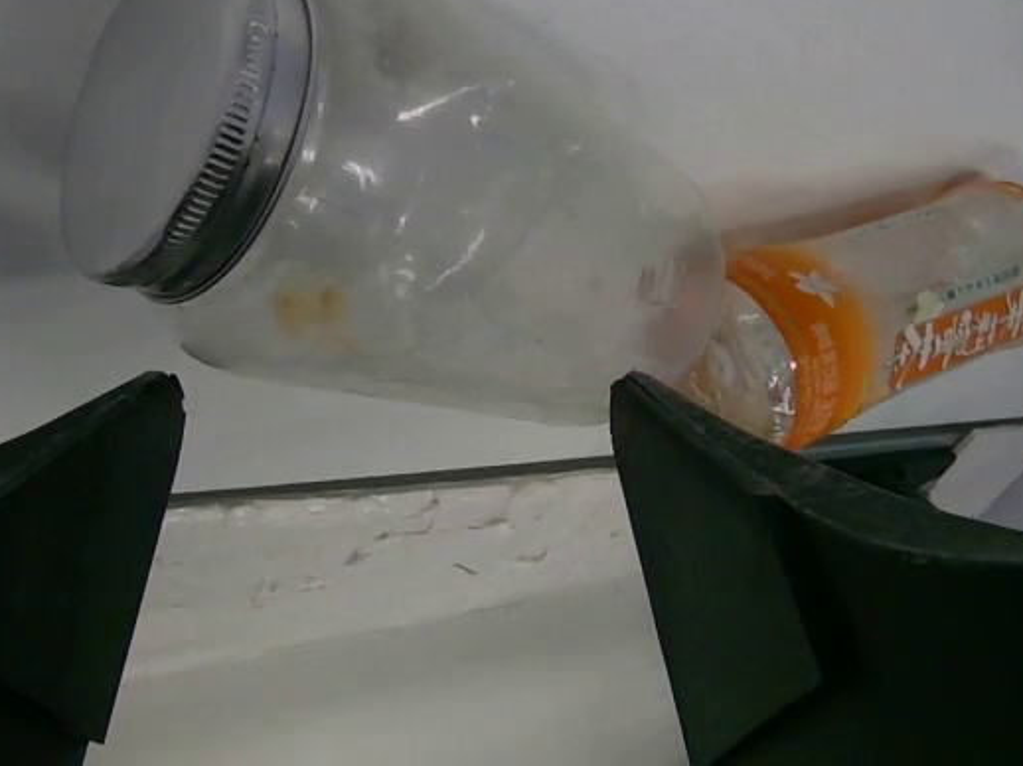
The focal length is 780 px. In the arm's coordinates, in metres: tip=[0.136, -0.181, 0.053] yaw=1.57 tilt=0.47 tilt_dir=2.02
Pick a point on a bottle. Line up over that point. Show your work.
Bottle: pixel (862, 312)
Going straight down, the gripper lands at: (308, 243)
Gap right in the picture ~ 0.152 m
Gap up in the picture ~ -0.041 m
Picture right, in the arm's axes = (cos(yaw), sin(yaw)) = (cos(1.57), sin(1.57)) = (0.001, 1.000)
Picture up, in the arm's axes = (-sin(yaw), cos(yaw)) = (-1.000, 0.001)
Move = gap right * picture right + gap up * picture up = 0.152 * (0.001, 1.000) + (-0.041) * (-1.000, 0.001) = (0.041, 0.152) m
New position = tip + move = (0.136, -0.181) + (0.041, 0.152) = (0.177, -0.029) m
Distance to move = sqrt(0.041**2 + 0.152**2) = 0.157 m
Lined up before the move (within 0.02 m)? 0.157 >= 0.02, so no
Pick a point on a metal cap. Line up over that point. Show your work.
Metal cap: pixel (186, 125)
Going straight down, the gripper lands at: (308, 243)
Gap right in the picture ~ -0.027 m
Gap up in the picture ~ 0.059 m
Picture right, in the arm's axes = (cos(yaw), sin(yaw)) = (cos(1.57), sin(1.57)) = (0.001, 1.000)
Picture up, in the arm's axes = (-sin(yaw), cos(yaw)) = (-1.000, 0.001)
Move = gap right * picture right + gap up * picture up = -0.027 * (0.001, 1.000) + 0.059 * (-1.000, 0.001) = (-0.059, -0.027) m
New position = tip + move = (0.136, -0.181) + (-0.059, -0.027) = (0.077, -0.208) m
Distance to move = sqrt((-0.059)**2 + (-0.027)**2) = 0.065 m
Lined up before the move (within 0.02 m)? 0.065 >= 0.02, so no
